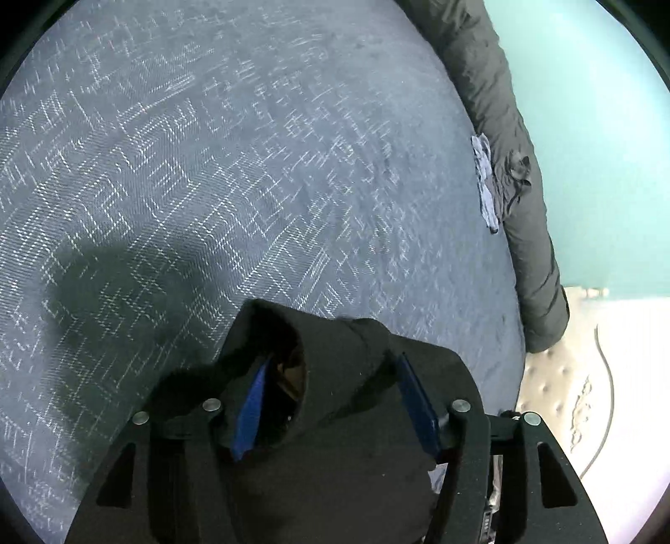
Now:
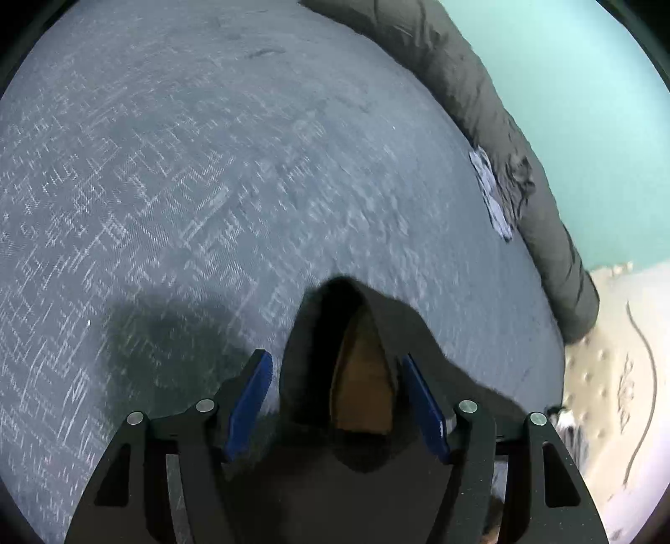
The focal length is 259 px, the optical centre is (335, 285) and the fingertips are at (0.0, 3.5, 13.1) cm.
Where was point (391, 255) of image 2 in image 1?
[375, 202]
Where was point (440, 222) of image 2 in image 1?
[432, 188]
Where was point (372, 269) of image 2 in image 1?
[350, 209]
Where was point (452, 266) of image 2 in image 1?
[437, 237]
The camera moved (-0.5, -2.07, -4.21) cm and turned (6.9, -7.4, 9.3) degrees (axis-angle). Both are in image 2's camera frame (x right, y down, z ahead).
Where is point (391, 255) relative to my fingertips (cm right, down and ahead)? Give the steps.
In image 1: (375, 202)
Lens distortion: too large to triangulate
Depth ≈ 24.1 cm
Right of the camera = (x - centre x) * depth / focal length = (391 - 335) * 24.1 / 259 = 5.2 cm
Down from the camera = (y - centre y) * depth / focal length = (255 - 285) * 24.1 / 259 = -2.8 cm
Offset = (right, down, depth) - fingertips = (5.2, -2.8, 24.1) - (0.0, 3.5, 13.1) = (5.2, -6.3, 11.0) cm
Would the fingertips close on that exact spot? no
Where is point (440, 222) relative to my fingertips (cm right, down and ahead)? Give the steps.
In image 1: (432, 188)
Lens distortion: too large to triangulate
Depth ≈ 32.5 cm
Right of the camera ≈ 14.3 cm
Down from the camera ≈ -8.5 cm
Offset = (right, down, depth) - fingertips = (14.3, -8.5, 32.5) - (0.0, 3.5, 13.1) = (14.3, -12.0, 19.4) cm
Would the fingertips close on that exact spot? no
